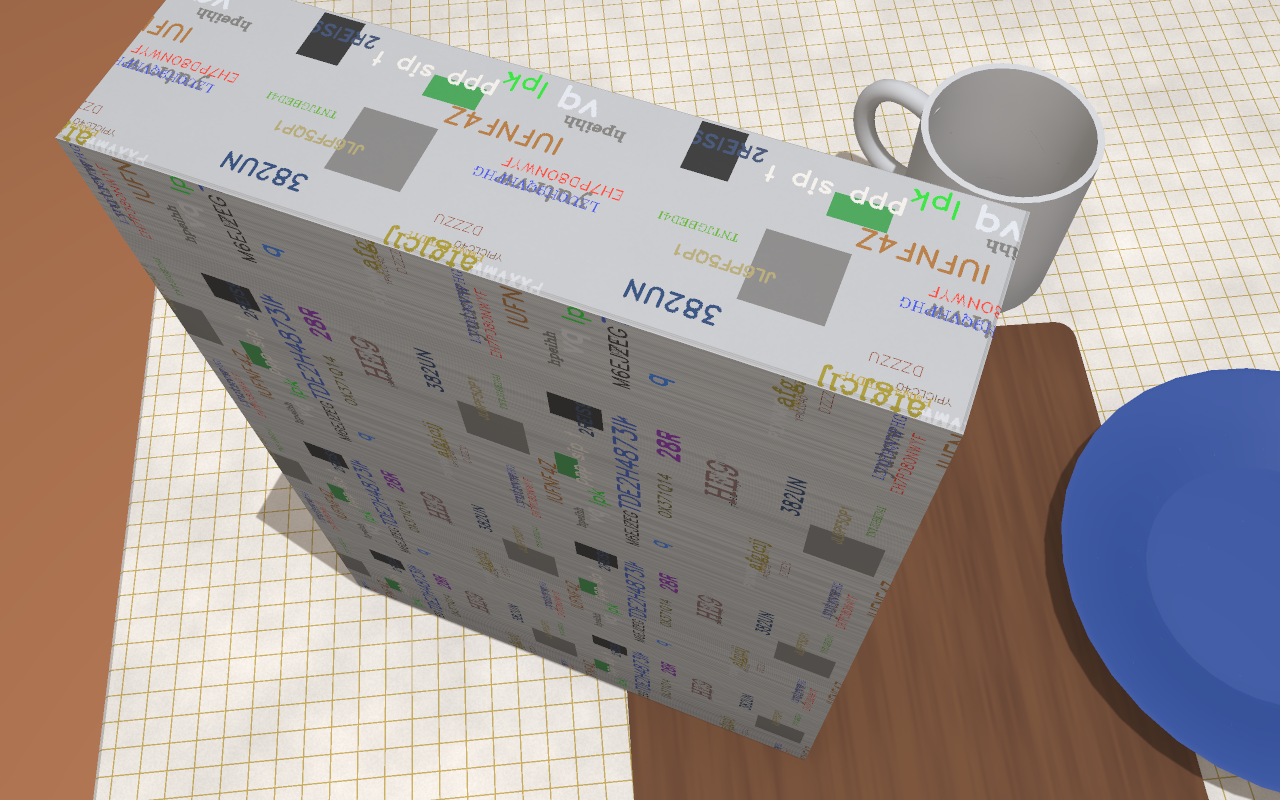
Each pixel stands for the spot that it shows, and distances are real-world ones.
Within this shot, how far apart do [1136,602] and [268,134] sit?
38.5 centimetres

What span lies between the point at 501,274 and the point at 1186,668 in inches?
14.22

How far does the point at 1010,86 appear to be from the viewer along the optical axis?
1.718 ft

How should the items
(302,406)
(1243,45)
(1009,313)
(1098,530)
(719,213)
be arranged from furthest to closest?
(1243,45) > (1009,313) > (1098,530) > (302,406) > (719,213)

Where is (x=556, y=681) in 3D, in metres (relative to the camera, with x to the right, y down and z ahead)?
(-0.034, 0.113, 0.477)

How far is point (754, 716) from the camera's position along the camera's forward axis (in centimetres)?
43.2

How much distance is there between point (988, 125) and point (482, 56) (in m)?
0.353

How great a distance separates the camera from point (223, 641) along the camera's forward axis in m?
0.488

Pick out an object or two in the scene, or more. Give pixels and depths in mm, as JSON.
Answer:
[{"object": "mug", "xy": [999, 150], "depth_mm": 559}]

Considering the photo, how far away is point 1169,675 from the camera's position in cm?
46.0

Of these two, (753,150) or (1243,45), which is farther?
(1243,45)

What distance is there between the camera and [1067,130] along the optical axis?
0.522 meters

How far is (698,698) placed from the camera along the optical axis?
441 mm

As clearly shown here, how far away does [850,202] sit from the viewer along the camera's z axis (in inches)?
9.31

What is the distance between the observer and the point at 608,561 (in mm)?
347

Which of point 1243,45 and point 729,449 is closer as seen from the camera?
point 729,449

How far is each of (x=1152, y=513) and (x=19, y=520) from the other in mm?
1271

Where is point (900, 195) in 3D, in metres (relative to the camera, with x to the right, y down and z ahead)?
(0.052, -0.041, 0.237)
